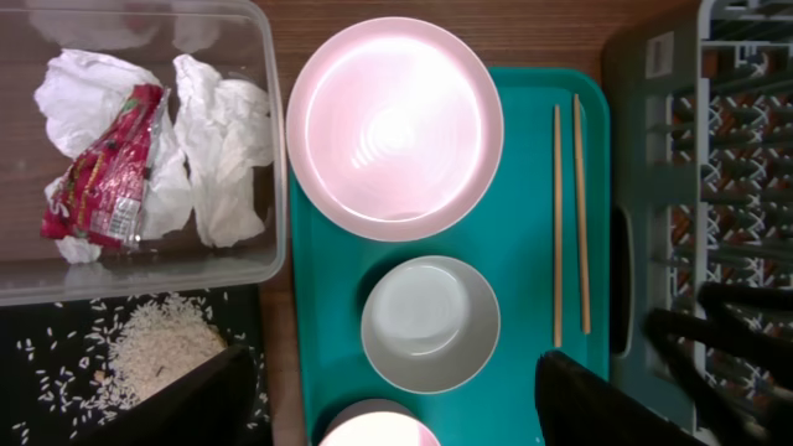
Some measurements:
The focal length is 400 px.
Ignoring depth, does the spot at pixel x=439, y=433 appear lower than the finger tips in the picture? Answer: yes
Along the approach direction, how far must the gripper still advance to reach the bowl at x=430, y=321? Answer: approximately 23.5 cm
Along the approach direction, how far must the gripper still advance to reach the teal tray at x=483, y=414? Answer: approximately 21.0 cm
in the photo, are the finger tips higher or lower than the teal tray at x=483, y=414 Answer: higher
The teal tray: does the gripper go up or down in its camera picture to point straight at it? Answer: down
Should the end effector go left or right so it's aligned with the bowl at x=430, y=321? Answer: right
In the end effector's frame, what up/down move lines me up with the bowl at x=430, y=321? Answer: 18.1 cm down
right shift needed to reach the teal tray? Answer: yes
